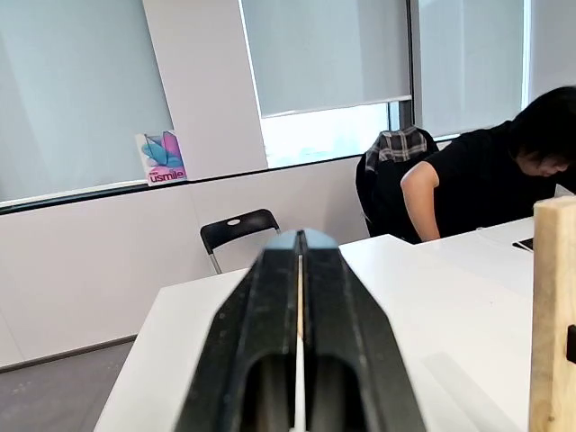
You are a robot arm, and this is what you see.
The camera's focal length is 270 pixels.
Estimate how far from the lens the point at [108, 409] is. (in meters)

Approx. 0.364 m.

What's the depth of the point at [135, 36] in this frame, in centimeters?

Approx. 137.1 cm.

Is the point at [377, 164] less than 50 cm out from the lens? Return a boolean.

False

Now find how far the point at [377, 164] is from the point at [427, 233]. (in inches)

Approx. 13.6 in.

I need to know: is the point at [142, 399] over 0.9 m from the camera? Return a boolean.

False

